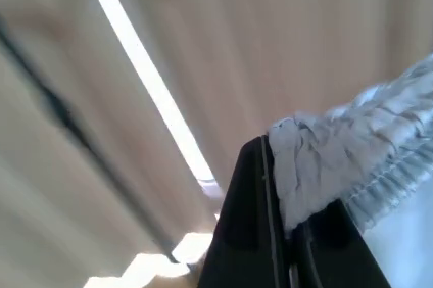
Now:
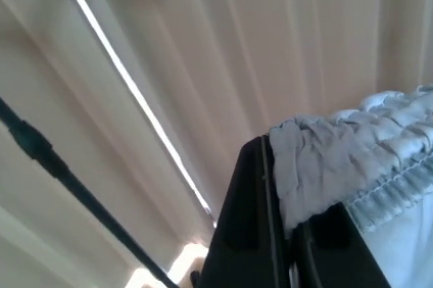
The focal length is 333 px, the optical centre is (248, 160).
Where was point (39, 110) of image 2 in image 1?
[59, 91]
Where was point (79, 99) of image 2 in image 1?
[95, 83]
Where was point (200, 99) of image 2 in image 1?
[208, 89]
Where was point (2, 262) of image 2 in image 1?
[14, 239]
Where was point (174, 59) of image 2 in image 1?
[185, 49]
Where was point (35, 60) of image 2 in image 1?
[58, 44]
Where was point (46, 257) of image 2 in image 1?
[55, 237]
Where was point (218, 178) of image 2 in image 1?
[222, 167]
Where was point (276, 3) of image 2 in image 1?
[282, 0]
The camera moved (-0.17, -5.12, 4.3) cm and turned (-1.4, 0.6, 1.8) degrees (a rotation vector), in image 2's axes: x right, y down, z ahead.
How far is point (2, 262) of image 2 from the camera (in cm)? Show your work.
In image 1: (14, 239)
Lens distortion: small
Without the rotation = (14, 239) rotated by (1.4, -0.6, -1.8) degrees = (13, 238)
Disparity in y = 238 - 262 = -24 px
Pixels from centre = 238 - 160 = 78 px
Depth = (focal length · move down - pixels from centre · move ahead) / disparity = (333 · (-5.12) - 78 · 4.3) / (-24) = (-1704.96 - 335.4) / (-24) = -2040.36 / (-24) = 85.0 cm
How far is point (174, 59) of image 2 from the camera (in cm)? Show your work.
In image 1: (185, 49)
Lens distortion: small
Without the rotation = (185, 49) rotated by (1.4, -0.6, -1.8) degrees = (177, 42)
Disparity in y = 42 - 59 = -17 px
Pixels from centre = 42 - 160 = -118 px
Depth = (focal length · move down - pixels from centre · move ahead) / disparity = (333 · (-5.12) - (-118) · 4.3) / (-17) = (-1704.96 - (-507.4)) / (-17) = -1197.56 / (-17) = 70.4 cm
